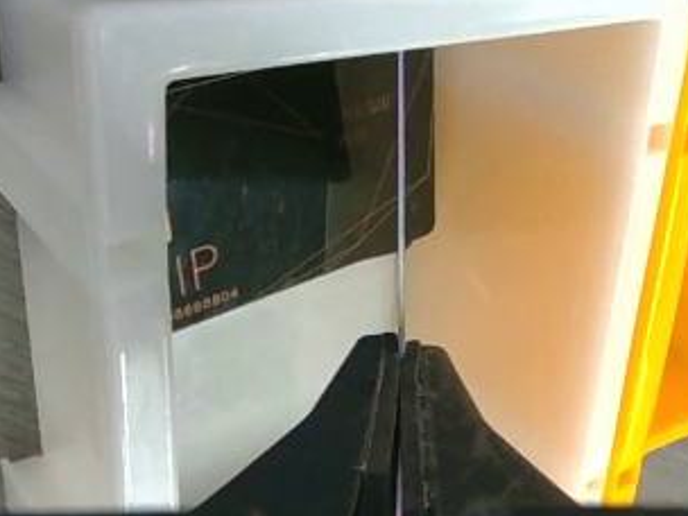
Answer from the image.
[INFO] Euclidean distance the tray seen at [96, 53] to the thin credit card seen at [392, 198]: 4.7 inches
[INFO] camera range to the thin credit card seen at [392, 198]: 9.4 inches
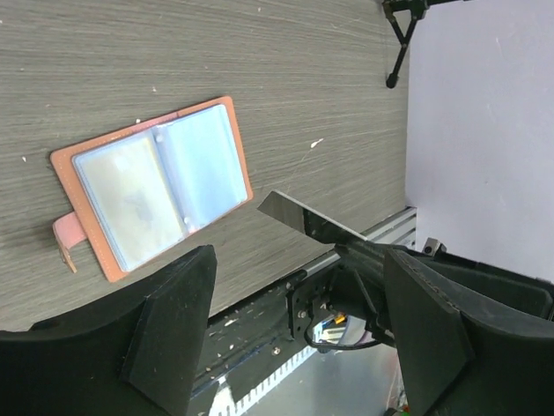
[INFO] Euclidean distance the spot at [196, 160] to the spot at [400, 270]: 9.6 inches
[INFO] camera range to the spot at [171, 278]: 4.3 inches
